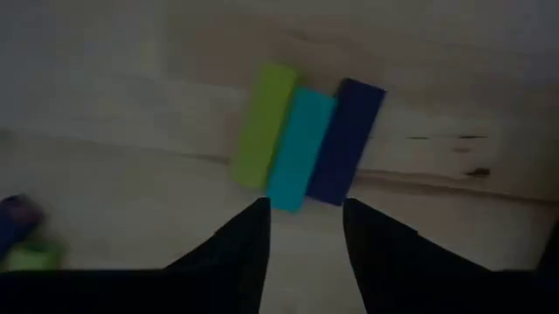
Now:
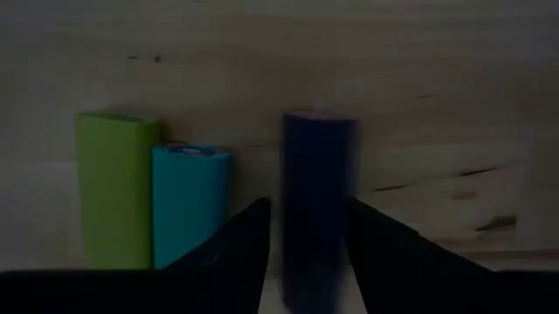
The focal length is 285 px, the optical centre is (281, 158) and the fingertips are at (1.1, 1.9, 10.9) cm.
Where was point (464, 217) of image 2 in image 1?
[458, 164]
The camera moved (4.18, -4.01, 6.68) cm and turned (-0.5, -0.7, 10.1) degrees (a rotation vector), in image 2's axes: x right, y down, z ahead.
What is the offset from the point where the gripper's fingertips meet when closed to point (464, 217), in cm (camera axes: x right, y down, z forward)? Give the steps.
Match in image 1: (458, 164)
Lens distortion: small
With the camera's turn undone = (458, 164) rotated by (0.5, 0.7, -10.1) degrees = (461, 130)
Parallax in y = 130 - 217 = -87 px
Pixels from centre = 130 - 158 = -28 px
Depth = (focal length * move down - pixels from centre * move ahead) / parallax = (285 * (-4.01) - (-28) * 6.68) / (-87) = (-1142.85 - (-187.04)) / (-87) = -955.81 / (-87) = 11.0 cm
Right of the camera = (x - centre x) * depth / focal length = (464 - 281) * 11.0 / 285 = 7.1 cm
Down from the camera = (y - centre y) * depth / focal length = (217 - 158) * 11.0 / 285 = 2.3 cm
Offset = (right, down, depth) - fingertips = (7.1, 2.3, 11.0) - (1.1, 1.9, 10.9) = (6.0, 0.4, 0.1) cm
Between the fingers? no
